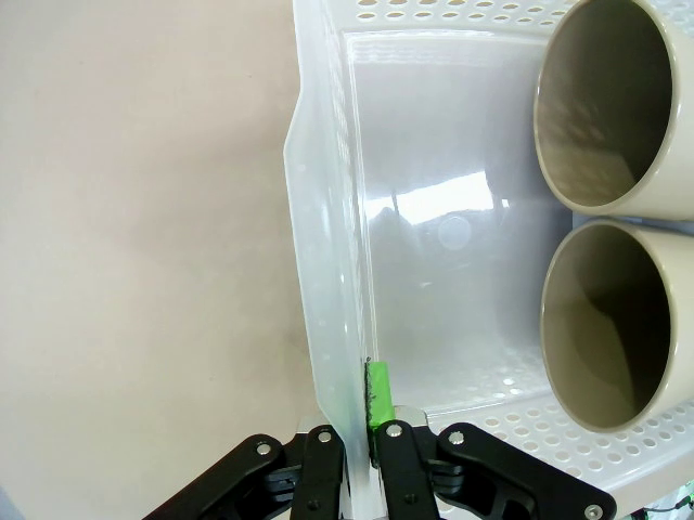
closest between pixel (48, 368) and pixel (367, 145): Pixel (367, 145)
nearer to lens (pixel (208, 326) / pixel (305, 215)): Pixel (305, 215)
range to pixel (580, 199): 12.7 cm
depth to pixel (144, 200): 17.3 cm
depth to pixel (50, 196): 17.2 cm
